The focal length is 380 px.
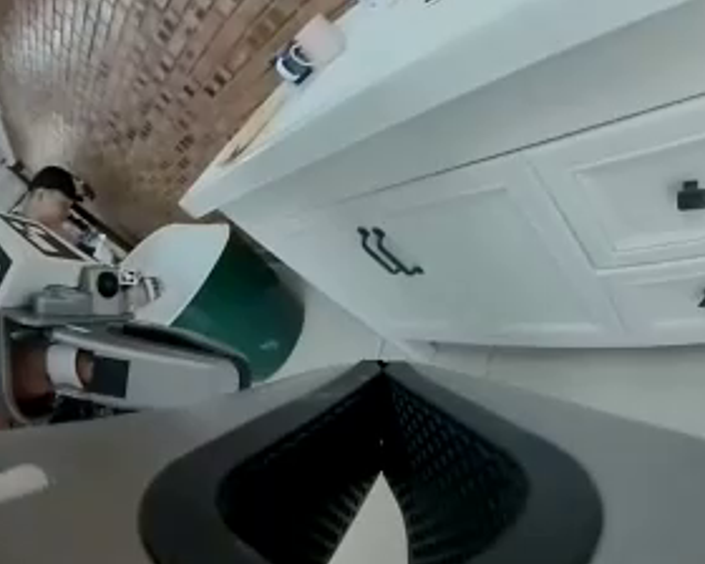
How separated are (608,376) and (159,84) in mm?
1846

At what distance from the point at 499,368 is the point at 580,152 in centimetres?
68.4

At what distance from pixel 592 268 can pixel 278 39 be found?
1.052 metres

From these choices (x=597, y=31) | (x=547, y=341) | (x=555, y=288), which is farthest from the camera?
(x=547, y=341)

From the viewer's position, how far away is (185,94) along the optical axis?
140.1 centimetres

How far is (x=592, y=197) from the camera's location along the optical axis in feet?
1.158

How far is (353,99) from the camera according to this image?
352 millimetres

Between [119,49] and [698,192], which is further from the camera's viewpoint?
[119,49]

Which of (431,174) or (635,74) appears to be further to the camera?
(431,174)

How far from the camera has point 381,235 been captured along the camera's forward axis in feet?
2.018

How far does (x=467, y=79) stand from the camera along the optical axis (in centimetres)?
27.3

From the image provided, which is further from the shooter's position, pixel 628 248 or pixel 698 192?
pixel 628 248

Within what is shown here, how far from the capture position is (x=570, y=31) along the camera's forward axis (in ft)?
0.641

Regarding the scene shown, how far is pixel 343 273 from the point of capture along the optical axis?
823mm

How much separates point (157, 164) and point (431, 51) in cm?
219.5

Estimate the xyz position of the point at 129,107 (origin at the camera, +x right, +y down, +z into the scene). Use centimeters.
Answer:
(-116.4, -82.2, 166.7)

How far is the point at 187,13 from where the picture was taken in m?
1.029

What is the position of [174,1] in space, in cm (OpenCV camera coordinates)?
(-63.4, -90.0, 99.9)

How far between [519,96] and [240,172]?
0.445 meters

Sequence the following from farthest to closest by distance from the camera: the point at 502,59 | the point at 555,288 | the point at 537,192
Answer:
the point at 555,288 > the point at 537,192 > the point at 502,59

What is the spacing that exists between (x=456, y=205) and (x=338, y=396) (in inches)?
16.26

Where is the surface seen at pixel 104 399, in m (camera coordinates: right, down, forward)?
(-0.121, 0.063, 0.177)

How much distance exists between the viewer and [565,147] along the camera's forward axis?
31.5 cm
